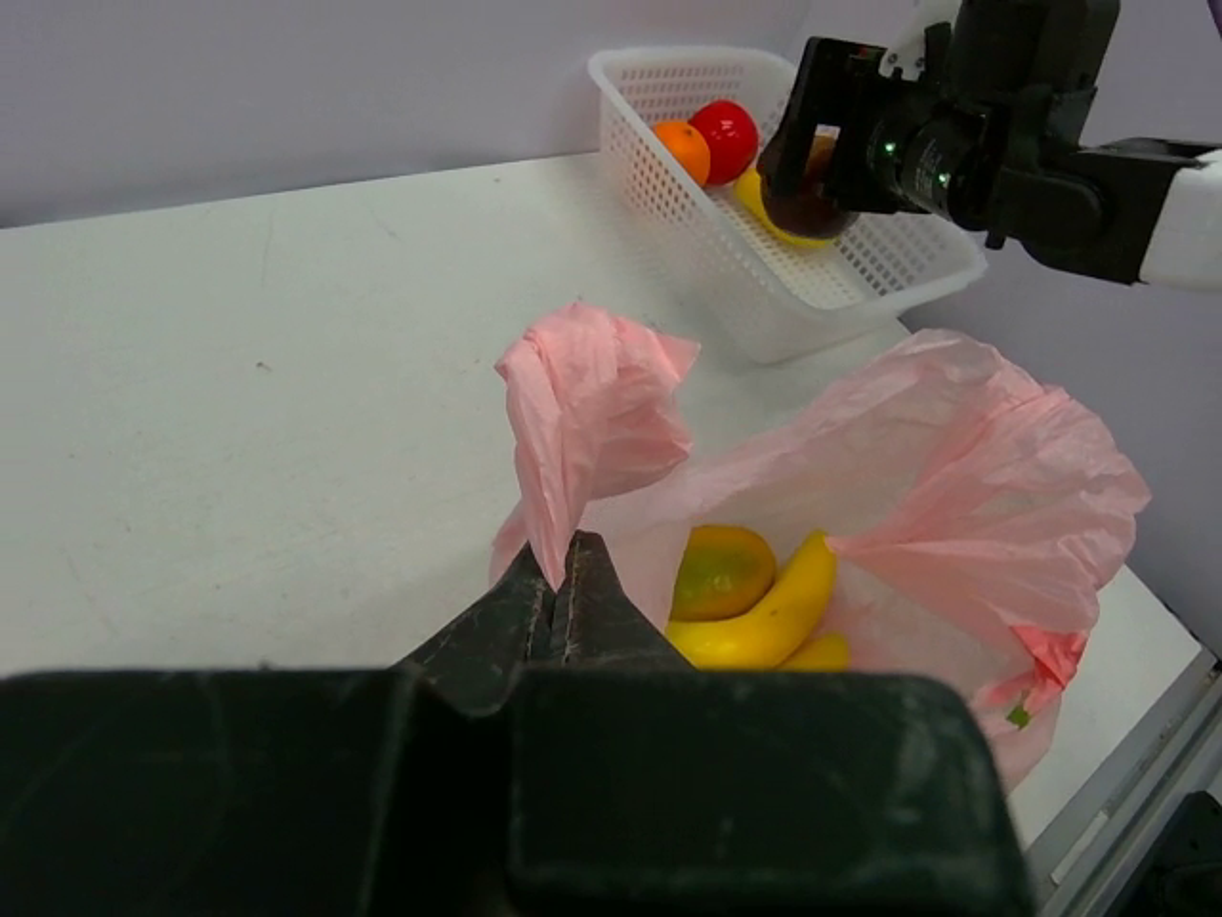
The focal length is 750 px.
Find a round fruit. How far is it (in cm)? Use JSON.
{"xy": [720, 570], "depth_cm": 44.1}
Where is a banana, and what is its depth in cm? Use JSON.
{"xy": [764, 621], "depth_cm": 42.5}
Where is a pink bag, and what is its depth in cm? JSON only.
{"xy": [995, 459], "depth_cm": 33.7}
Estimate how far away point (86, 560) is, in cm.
41.2
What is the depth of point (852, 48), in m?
0.464
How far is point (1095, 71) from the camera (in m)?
0.377
